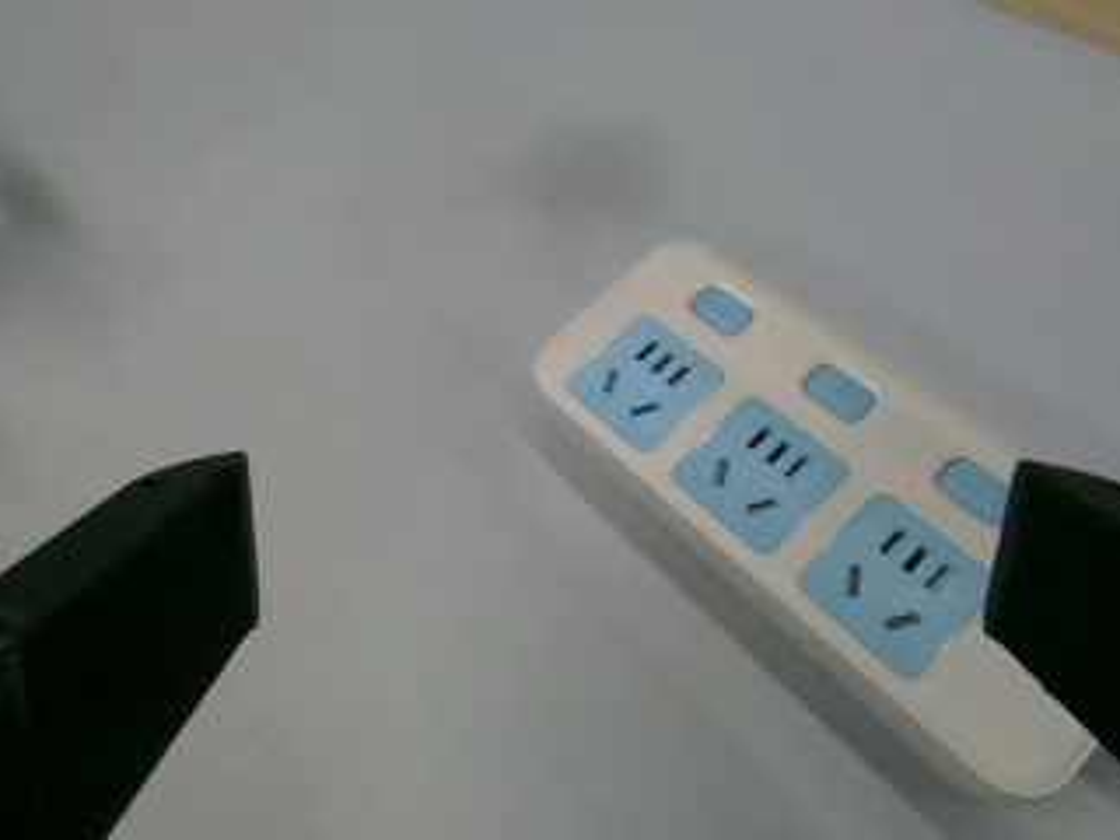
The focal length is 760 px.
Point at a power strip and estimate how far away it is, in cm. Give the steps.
Location: (806, 467)
Endpoints: (765, 609), (946, 409)
Size in the image = sqrt((946 - 765)^2 + (609 - 409)^2) = 270 px
Real size ≈ 7.1 cm
Depth = focal length * real size / size in the image = 760 * 7.1 / 270 = 20.0 cm
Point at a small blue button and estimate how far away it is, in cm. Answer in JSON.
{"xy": [719, 306], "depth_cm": 22.5}
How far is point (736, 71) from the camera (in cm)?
30.4
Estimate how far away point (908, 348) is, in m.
0.237
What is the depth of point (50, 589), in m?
0.063
